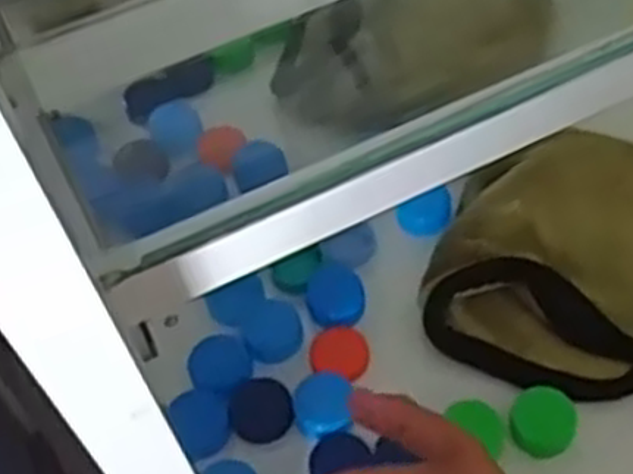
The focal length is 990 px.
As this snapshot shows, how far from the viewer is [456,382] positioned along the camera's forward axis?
50.9cm

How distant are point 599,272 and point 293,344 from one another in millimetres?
167

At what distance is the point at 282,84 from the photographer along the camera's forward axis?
61.7cm

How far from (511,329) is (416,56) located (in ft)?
0.630

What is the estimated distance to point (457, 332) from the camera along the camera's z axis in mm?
517

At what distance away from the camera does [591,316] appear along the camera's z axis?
1.640 feet

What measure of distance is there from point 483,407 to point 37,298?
304 mm

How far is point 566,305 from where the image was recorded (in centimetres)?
50.4

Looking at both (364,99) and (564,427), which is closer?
(564,427)

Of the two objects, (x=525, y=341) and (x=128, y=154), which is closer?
(x=525, y=341)

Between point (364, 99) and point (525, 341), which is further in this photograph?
point (364, 99)

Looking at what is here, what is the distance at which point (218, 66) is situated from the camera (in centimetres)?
63.2

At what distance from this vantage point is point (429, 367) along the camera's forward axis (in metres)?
0.516

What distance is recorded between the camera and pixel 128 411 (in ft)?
0.955

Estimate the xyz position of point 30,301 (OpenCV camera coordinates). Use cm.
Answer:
(-6.5, 1.5, 23.3)

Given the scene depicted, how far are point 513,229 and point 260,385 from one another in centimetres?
15.6

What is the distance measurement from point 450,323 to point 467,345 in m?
0.015

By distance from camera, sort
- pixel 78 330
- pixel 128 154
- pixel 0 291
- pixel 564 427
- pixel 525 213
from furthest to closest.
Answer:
pixel 128 154 > pixel 525 213 > pixel 564 427 > pixel 78 330 > pixel 0 291

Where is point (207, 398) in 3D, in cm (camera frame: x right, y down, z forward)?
(-5.5, 8.2, 51.5)

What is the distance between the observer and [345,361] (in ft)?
1.716

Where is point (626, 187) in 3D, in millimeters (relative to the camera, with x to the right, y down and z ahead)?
(174, -28, 547)

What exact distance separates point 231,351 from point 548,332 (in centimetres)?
16.6

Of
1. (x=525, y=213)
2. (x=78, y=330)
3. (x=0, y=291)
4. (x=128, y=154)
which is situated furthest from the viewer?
(x=128, y=154)
